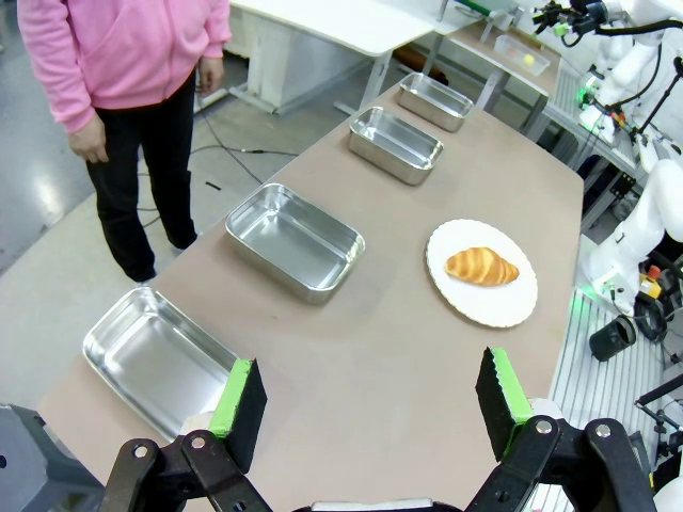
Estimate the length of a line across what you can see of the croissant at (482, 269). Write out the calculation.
Physical span ≈ 6.8 cm
Edge pixels: (482, 246), (482, 286)
Span in pixels = 286 − 246 = 40 px
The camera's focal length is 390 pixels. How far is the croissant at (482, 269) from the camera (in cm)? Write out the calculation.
Distance = focal length × physical span ÷ span in pixels = 390 × 6.8 ÷ 40 = 66.3 cm
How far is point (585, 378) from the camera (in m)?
0.735
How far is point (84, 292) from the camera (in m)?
1.335
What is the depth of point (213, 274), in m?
0.534
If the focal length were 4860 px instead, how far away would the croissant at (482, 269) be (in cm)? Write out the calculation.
Distance = focal length × physical span ÷ span in pixels = 4860 × 6.8 ÷ 40 = 826.2 cm
